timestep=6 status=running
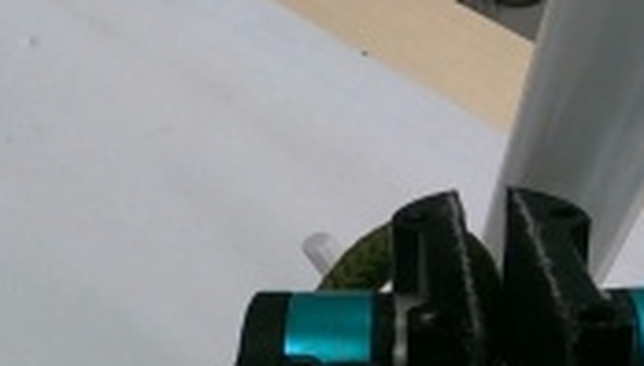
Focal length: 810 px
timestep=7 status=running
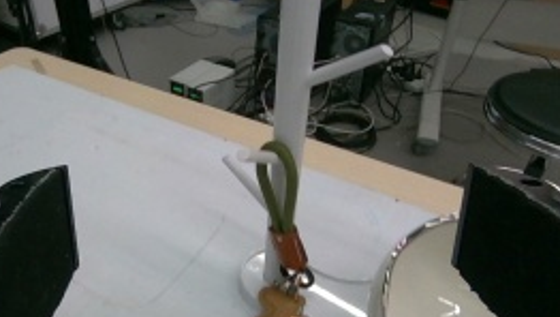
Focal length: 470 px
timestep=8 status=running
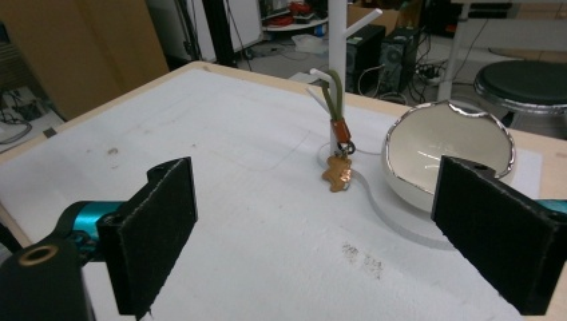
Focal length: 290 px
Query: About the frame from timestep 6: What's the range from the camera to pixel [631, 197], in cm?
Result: 8.2 centimetres
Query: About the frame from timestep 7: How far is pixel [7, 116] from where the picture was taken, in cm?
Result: 55.4 centimetres
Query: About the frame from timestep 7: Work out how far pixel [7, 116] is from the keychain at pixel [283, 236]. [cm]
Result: 44.0 centimetres
